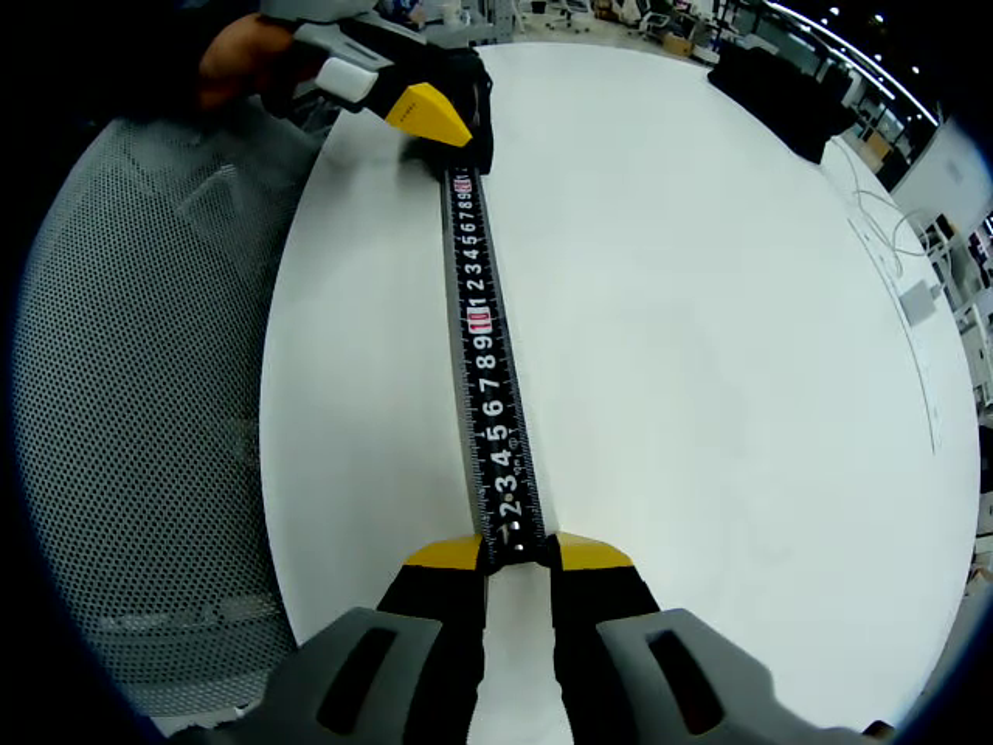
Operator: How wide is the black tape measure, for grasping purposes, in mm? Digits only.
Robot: 23
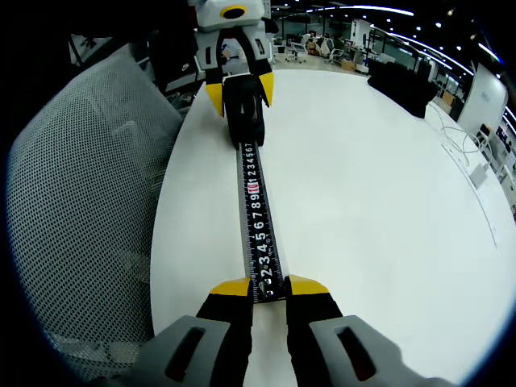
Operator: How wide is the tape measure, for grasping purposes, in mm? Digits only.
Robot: 25
